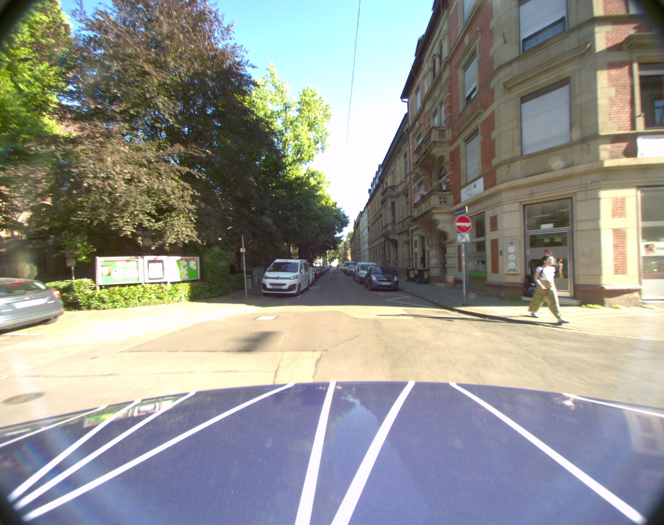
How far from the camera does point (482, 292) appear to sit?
392 inches

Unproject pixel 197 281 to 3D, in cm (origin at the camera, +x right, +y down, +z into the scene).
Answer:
(-639, 77, 1098)

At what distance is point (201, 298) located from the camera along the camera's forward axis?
10.6 metres

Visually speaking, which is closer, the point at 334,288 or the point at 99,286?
the point at 99,286

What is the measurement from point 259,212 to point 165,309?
7.77m

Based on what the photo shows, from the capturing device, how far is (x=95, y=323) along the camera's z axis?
7.47 metres

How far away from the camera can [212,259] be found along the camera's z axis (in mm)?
11054

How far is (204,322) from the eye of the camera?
7.54 m

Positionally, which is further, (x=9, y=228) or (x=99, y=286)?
(x=9, y=228)

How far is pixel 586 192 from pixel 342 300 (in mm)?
8937

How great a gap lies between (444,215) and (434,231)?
2.25m

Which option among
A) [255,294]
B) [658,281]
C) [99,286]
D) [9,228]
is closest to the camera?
[658,281]

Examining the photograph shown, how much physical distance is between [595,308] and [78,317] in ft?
55.2

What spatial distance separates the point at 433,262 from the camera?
14.7 meters

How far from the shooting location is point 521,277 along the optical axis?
27.1 feet

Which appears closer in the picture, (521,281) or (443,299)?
(521,281)

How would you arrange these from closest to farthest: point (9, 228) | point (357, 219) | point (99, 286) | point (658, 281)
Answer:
point (658, 281) < point (99, 286) < point (9, 228) < point (357, 219)

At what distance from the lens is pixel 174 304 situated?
9.83m

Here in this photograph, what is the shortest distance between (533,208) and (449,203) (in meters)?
3.90

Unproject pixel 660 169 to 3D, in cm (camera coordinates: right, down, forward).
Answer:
(942, -274, 671)

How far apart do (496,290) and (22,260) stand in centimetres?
3953

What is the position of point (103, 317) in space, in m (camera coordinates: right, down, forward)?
(-8.04, 1.84, 8.16)

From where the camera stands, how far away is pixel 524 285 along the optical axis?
8139mm
